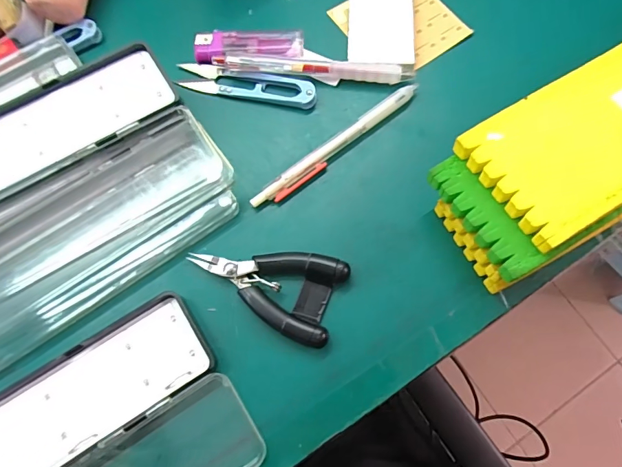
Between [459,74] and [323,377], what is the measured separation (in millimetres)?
239

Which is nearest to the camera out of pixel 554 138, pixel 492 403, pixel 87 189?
pixel 554 138

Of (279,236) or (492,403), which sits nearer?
(279,236)

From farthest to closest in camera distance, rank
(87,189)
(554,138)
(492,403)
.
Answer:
(492,403), (87,189), (554,138)

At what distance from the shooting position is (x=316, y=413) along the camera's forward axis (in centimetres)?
24.5

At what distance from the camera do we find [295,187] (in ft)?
0.940

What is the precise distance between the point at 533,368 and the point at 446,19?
88.5cm

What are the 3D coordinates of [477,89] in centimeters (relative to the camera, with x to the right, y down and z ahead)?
(12.6, -10.8, 31.4)

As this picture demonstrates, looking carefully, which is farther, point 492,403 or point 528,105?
point 492,403

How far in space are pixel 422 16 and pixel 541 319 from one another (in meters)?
0.876

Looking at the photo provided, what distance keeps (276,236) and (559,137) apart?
17.9cm

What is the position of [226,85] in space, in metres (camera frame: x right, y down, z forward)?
(-0.061, -0.107, 0.313)

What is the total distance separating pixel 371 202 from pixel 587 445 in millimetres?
986

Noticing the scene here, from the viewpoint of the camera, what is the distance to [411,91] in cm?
29.6

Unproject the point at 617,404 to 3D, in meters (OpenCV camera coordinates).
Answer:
(0.701, 0.391, 0.932)

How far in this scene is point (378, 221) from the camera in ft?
0.893

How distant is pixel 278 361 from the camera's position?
254 millimetres

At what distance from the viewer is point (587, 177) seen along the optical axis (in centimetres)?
22.2

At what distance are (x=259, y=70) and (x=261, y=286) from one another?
155mm

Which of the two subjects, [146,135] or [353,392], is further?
[146,135]

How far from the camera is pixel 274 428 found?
245mm

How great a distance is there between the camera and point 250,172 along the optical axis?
0.291 m

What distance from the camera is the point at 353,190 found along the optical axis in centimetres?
28.1
